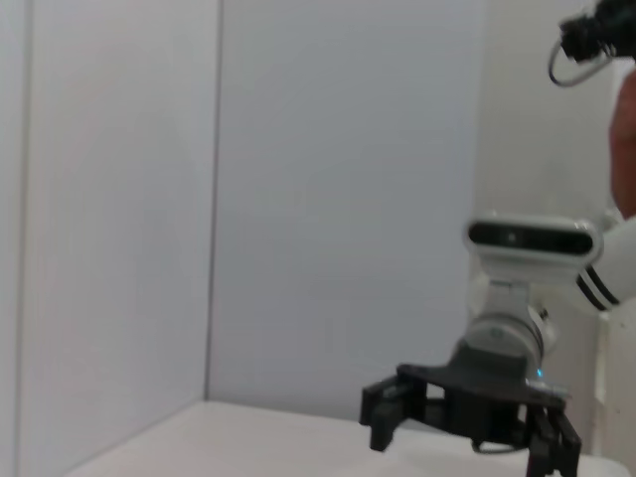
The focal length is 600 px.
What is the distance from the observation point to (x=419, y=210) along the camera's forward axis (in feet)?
2.809

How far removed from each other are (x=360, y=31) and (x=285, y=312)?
42.3cm

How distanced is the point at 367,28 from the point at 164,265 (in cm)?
44.2

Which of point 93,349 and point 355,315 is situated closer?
point 93,349

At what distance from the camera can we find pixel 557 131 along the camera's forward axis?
1.546 meters

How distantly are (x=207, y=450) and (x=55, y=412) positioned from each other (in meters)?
0.186

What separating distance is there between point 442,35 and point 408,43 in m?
0.047

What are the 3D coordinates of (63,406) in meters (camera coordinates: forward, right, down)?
(0.615, -0.250, 0.167)

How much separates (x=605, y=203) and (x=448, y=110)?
864mm

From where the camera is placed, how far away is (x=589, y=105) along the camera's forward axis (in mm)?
1532

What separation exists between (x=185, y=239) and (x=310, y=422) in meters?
0.305

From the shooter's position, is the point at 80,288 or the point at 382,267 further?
the point at 382,267

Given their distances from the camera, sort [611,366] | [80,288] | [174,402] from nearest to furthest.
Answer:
[80,288], [174,402], [611,366]

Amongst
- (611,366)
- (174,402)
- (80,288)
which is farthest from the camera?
(611,366)

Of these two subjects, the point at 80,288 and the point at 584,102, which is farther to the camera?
the point at 584,102

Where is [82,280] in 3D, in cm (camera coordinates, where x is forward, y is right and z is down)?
(63.8, -23.9, 4.1)

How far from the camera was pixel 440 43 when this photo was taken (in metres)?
0.856

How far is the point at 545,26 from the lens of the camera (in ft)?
5.102

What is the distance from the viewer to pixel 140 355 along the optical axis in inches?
29.38

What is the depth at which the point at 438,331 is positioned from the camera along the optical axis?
2.779 ft

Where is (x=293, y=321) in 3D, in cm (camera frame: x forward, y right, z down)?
(89.1, -2.6, 11.9)

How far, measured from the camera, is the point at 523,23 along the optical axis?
5.133ft

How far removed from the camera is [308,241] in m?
0.888
